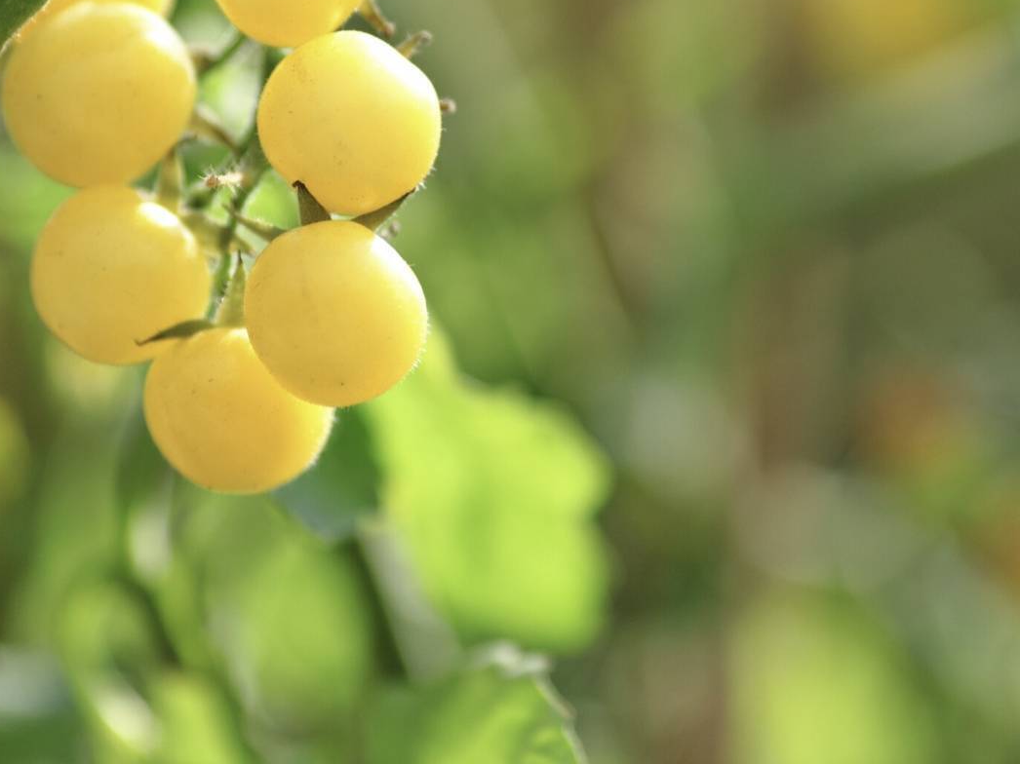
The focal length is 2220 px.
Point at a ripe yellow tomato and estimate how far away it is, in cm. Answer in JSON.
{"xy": [99, 92], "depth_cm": 22.2}
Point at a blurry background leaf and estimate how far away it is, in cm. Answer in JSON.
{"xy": [493, 506], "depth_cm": 32.4}
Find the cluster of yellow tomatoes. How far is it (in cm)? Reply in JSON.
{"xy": [307, 132], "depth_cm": 20.5}
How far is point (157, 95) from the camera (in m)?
0.22
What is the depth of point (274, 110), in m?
0.21
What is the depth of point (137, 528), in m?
0.32
